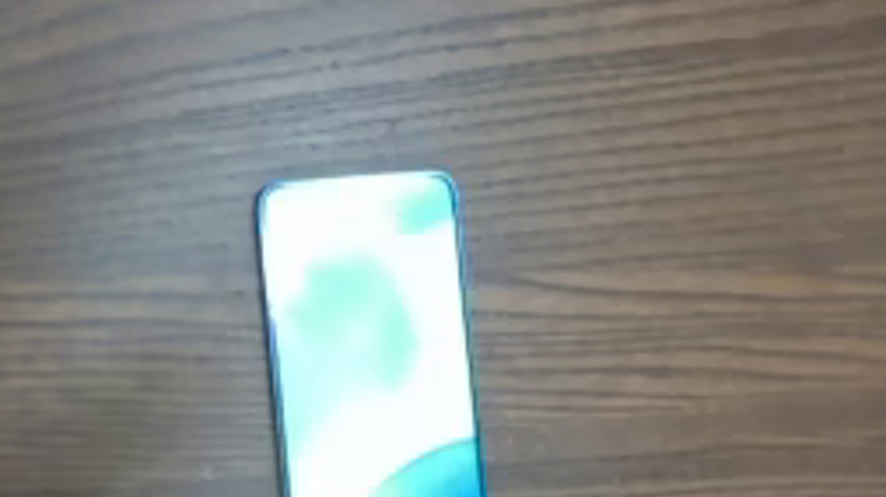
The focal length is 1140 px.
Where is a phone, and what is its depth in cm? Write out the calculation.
Pixel: (362, 239)
Opposite edges: (274, 402), (469, 384)
Span in the image = sqrt((469 - 274)^2 + (402 - 384)^2) = 196 px
Physical span: about 7.3 cm
Distance = focal length * physical span / span in the image = 1140 * 7.3 / 196 = 42.5 cm
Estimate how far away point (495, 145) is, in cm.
45.0
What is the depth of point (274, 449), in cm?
41.8
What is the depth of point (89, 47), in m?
0.41
